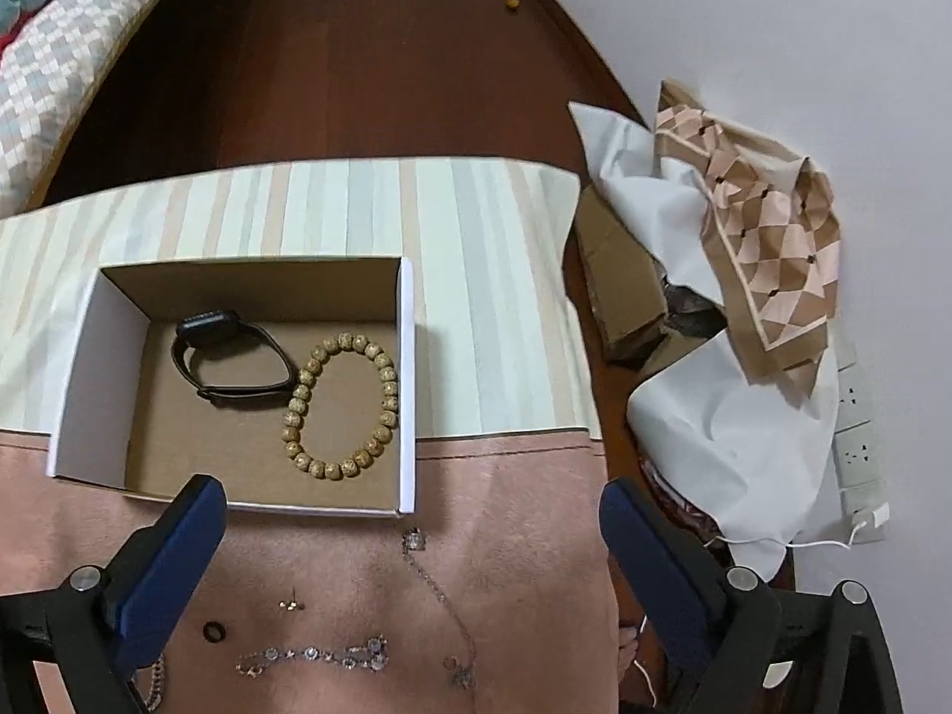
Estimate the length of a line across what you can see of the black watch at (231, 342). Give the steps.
True span ≈ 5.0 cm
Edge pixels: (228, 310), (238, 399)
Span in the image = √((238 - 228)² + (399 - 310)²) = 90 px
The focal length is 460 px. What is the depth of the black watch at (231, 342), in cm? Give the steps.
Depth = focal length × true span / span in the image = 460 × 5.0 / 90 = 25.6 cm
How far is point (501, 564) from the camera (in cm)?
23.3
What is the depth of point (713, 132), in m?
0.59
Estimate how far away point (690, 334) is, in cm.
57.5
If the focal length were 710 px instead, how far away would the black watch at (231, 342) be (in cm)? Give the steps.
Depth = focal length × true span / span in the image = 710 × 5.0 / 90 = 39.4 cm
